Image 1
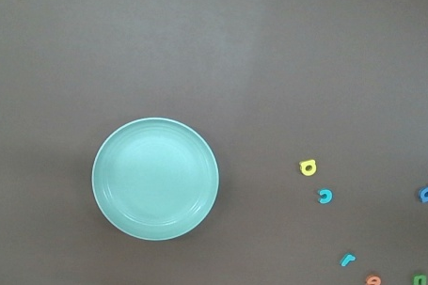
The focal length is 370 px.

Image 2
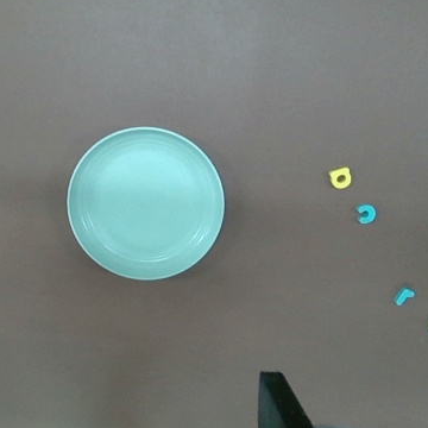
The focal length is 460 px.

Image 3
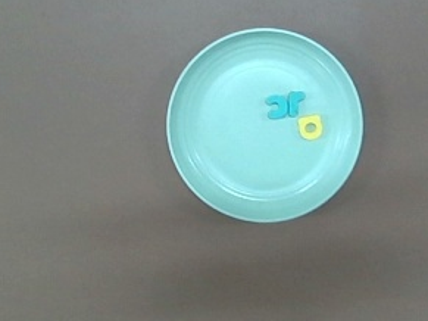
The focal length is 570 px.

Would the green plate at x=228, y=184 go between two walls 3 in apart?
Nope.
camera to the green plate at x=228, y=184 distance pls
23.7 in.
